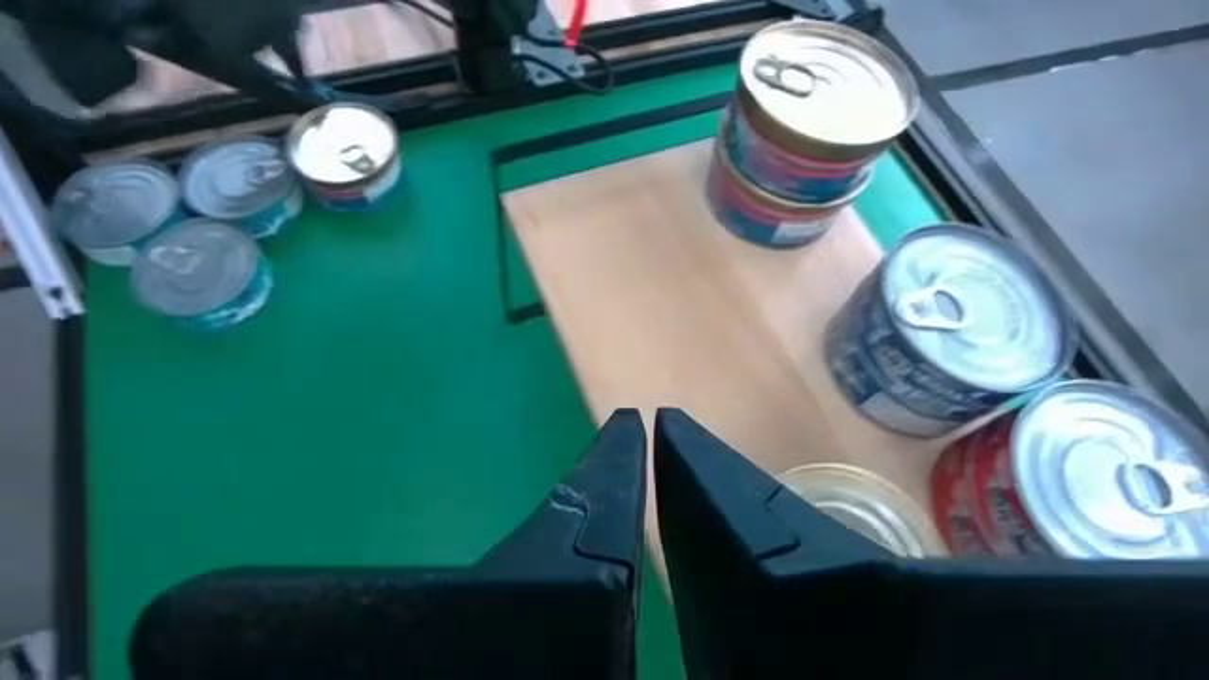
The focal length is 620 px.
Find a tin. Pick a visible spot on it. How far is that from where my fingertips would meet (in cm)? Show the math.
Where the fingertips would meet: pixel (663, 445), depth ≈ 10.9 cm
Tin: pixel (116, 204), depth ≈ 46.7 cm
Forward = object depth - fingertip depth = 46.7 - 10.9 = 35.8 cm
Right of the fingertips ≈ -38.4 cm
Down from the fingertips ≈ -12.2 cm
Straight-line distance = √(forward² + right² + down²) = √(35.8² + (-38.4)² + (-12.2)²) = 53.9 cm
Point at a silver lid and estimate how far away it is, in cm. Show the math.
Pixel: (979, 312)
Edges: (906, 238), (1047, 380)
Size in the image = √((1047 - 906)² + (380 - 238)²) = 200 px
Actual size ≈ 8.5 cm
Depth = focal length × actual size / size in the image = 620 × 8.5 / 200 = 26.4 cm
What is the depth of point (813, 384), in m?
0.327
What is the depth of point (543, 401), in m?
0.466
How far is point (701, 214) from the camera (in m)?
0.362
